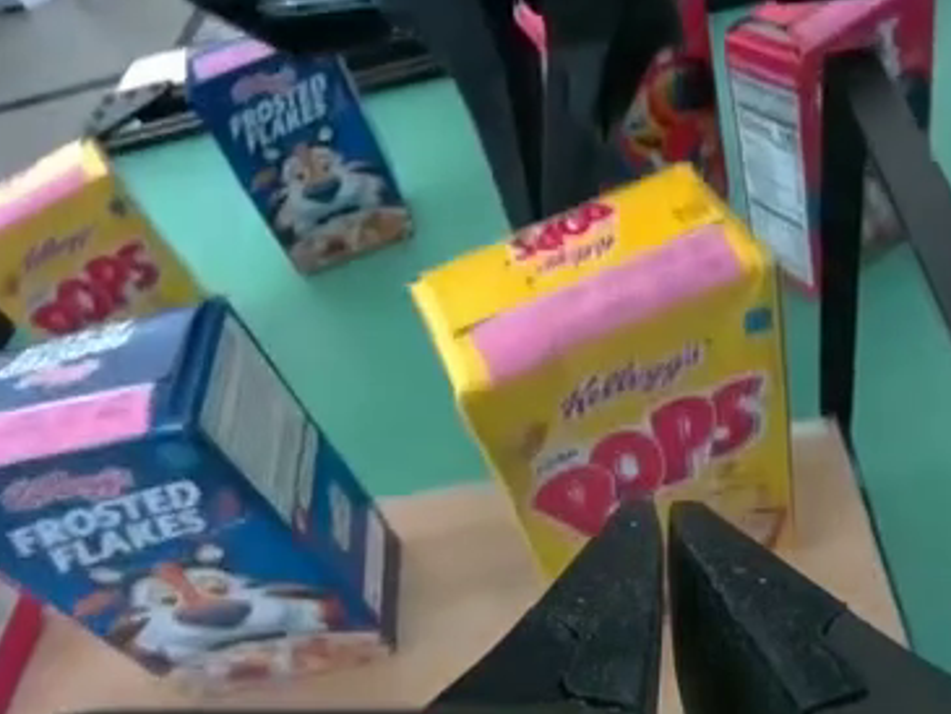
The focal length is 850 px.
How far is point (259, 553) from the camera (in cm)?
21.9
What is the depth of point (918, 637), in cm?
27.3
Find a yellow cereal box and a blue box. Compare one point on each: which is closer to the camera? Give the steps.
Yellow cereal box: pixel (605, 319), depth ~ 16.4 cm
Blue box: pixel (118, 459), depth ~ 18.6 cm
Depths: 16.4 < 18.6
Closer: yellow cereal box
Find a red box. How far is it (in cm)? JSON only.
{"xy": [777, 45], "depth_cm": 30.2}
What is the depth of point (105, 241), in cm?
37.1
